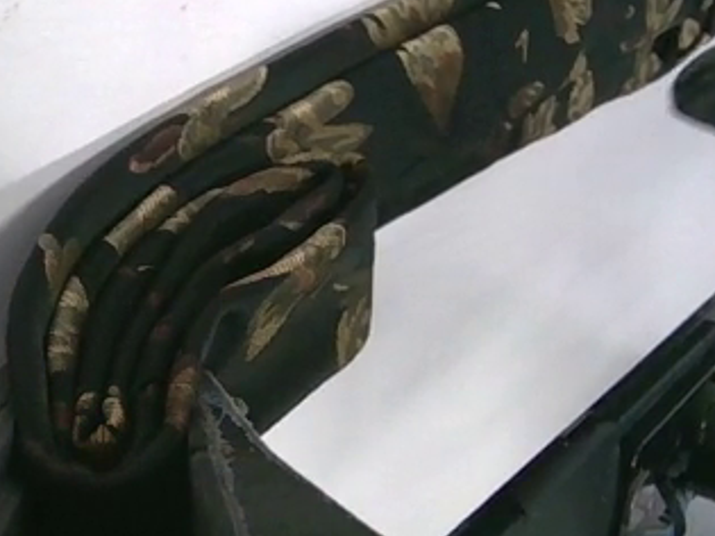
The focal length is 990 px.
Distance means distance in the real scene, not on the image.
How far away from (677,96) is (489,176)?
9.9 cm

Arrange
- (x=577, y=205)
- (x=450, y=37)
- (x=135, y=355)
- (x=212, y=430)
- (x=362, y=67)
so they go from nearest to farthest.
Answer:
(x=212, y=430) → (x=135, y=355) → (x=362, y=67) → (x=450, y=37) → (x=577, y=205)

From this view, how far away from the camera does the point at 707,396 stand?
0.543m

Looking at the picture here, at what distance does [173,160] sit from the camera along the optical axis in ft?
0.547

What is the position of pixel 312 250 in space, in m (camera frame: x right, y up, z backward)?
(-0.008, 0.003, -0.163)

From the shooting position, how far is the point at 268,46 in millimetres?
197

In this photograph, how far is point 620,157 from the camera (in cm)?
38.4

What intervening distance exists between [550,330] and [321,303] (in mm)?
217

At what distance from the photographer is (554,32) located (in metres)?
0.266

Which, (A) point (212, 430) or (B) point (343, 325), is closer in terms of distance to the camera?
(A) point (212, 430)

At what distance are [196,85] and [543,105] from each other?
11.4 cm

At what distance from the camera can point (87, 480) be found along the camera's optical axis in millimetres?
114

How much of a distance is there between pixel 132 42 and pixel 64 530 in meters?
0.086

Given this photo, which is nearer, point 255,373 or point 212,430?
point 212,430

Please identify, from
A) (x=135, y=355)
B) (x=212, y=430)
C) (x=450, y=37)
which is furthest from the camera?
(x=450, y=37)

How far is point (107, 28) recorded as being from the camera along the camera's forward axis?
0.521 feet

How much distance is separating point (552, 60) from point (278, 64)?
0.099m

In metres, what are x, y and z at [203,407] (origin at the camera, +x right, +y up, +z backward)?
(-0.019, -0.017, -0.120)

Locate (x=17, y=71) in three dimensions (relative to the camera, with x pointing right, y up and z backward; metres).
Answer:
(-0.052, 0.030, -0.145)

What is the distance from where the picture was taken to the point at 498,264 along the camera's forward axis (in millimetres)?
318

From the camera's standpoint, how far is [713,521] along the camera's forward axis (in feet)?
2.080

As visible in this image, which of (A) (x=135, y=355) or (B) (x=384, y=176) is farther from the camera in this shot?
(B) (x=384, y=176)
